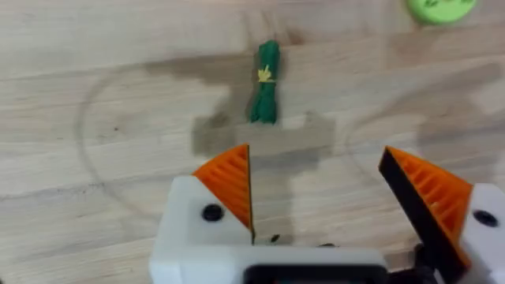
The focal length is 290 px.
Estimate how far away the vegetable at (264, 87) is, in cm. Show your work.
Actual size ≈ 9.8 cm
Endpoints: (262, 122), (267, 41)
Size in the image = √((267 − 262)² + (122 − 41)²) = 81 px
Depth = focal length × actual size / size in the image = 290 × 9.8 / 81 = 35.1 cm
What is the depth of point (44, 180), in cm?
36.1
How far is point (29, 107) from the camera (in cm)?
34.4
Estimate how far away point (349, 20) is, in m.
0.371
